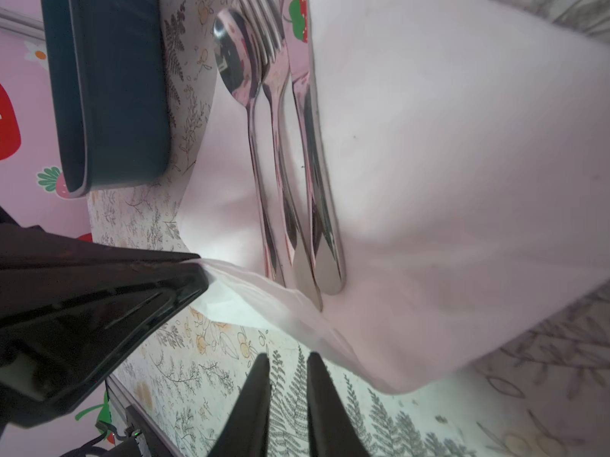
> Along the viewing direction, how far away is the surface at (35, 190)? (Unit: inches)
20.3 inches.
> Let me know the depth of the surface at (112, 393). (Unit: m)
0.544 metres.
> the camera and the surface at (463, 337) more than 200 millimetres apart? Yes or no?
No.
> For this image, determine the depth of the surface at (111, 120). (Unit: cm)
17.8 centimetres.
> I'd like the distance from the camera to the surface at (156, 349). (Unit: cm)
32.0 centimetres.
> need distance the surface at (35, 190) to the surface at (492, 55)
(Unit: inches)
30.6 inches.
